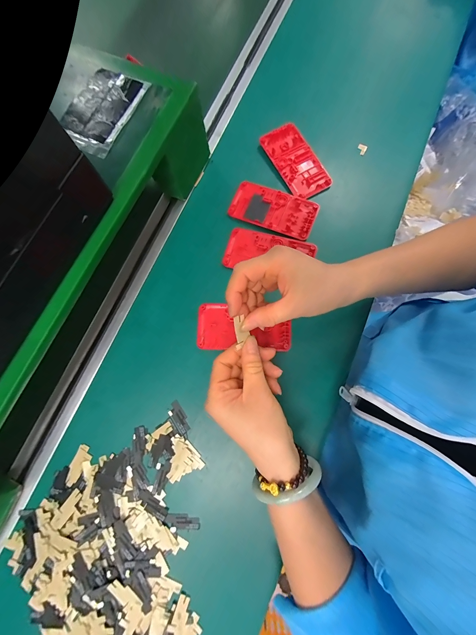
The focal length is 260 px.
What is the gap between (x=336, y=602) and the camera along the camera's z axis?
21.6 cm

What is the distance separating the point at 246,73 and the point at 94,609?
2.525ft

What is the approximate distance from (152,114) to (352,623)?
0.52m

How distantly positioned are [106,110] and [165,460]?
416 mm

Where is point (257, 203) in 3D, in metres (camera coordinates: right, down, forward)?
(0.029, -0.167, 0.376)

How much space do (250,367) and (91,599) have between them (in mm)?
315

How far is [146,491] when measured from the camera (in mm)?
313

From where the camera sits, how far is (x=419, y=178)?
0.61 metres

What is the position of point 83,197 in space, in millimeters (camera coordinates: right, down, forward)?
(-206, -161, 349)

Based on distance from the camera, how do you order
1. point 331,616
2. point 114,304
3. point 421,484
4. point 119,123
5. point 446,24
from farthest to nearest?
point 446,24
point 114,304
point 119,123
point 331,616
point 421,484

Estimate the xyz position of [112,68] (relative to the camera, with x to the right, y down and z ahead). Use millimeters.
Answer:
(-150, -298, 309)

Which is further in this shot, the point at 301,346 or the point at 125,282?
the point at 125,282

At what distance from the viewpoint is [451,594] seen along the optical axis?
14.9cm

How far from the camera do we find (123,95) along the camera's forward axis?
299 mm

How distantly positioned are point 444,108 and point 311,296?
0.71 m

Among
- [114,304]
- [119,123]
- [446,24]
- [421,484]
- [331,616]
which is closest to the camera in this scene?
[421,484]

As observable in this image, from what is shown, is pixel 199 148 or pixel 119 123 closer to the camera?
pixel 119 123

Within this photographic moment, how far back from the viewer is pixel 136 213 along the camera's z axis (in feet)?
1.53

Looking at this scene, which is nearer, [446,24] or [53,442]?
[53,442]

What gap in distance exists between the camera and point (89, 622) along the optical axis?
28.6 cm

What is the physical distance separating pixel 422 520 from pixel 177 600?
0.945 ft

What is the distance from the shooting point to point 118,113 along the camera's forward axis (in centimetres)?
29.6

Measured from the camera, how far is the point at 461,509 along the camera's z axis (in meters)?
0.15
